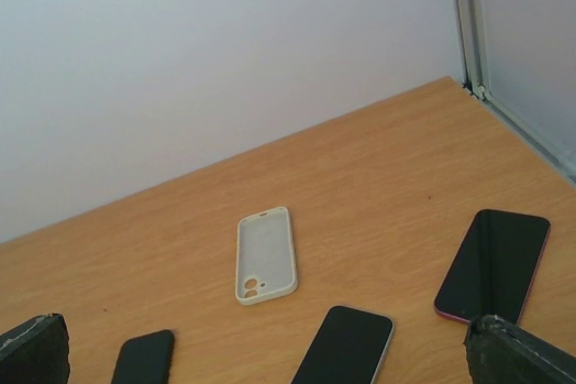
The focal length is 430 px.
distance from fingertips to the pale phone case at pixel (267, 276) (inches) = 17.0
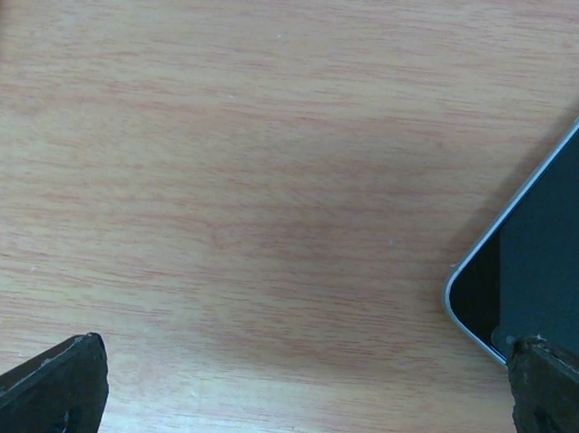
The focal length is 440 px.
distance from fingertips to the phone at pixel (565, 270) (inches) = 4.2
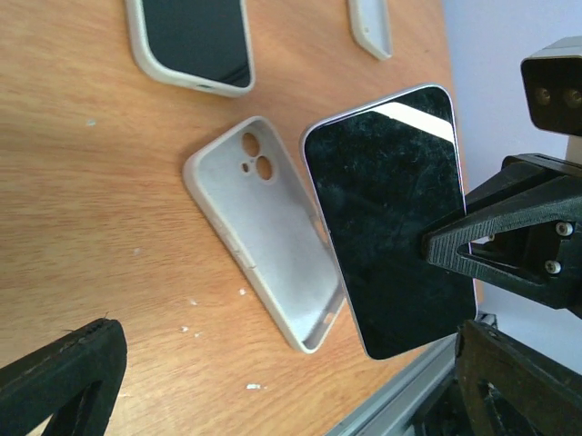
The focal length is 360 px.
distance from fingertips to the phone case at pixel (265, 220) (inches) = 5.4
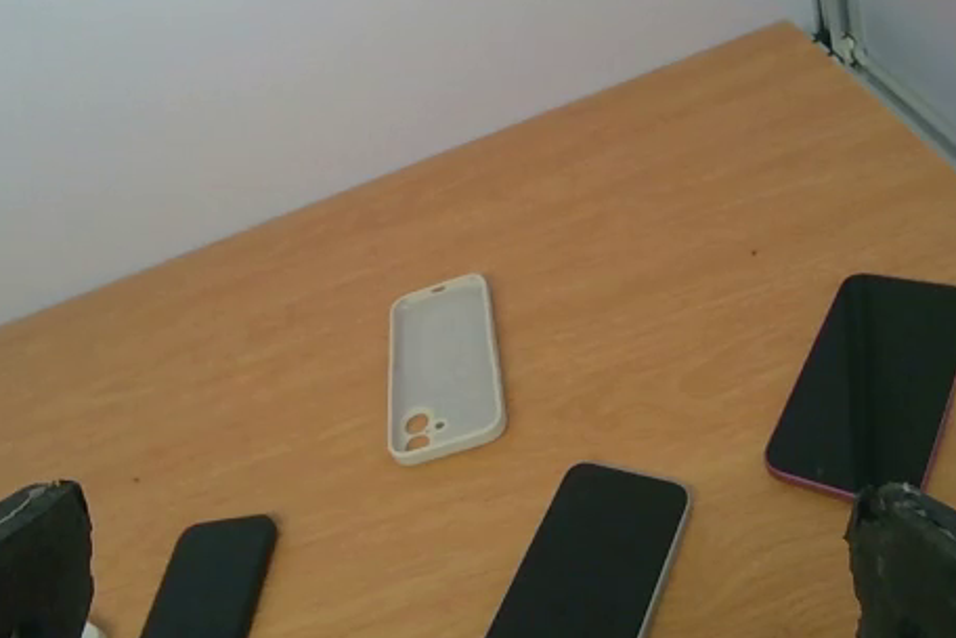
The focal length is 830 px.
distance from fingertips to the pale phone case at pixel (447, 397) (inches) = 17.2
